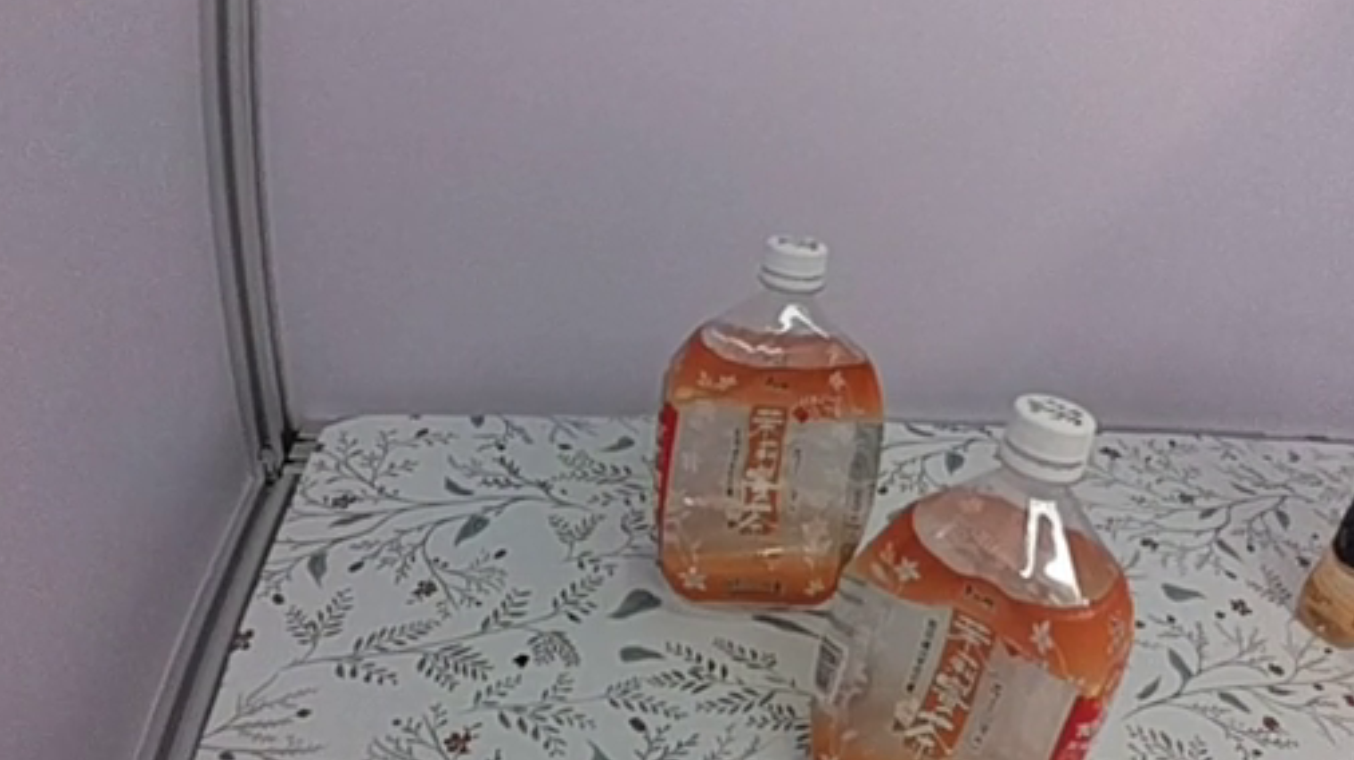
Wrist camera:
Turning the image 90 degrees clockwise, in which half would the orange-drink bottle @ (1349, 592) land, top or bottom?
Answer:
bottom
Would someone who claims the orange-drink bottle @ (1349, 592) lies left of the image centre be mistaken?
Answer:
yes
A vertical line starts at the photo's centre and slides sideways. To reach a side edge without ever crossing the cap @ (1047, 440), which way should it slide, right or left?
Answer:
left
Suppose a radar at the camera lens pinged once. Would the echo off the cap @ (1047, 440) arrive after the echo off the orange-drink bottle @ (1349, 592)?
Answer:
no
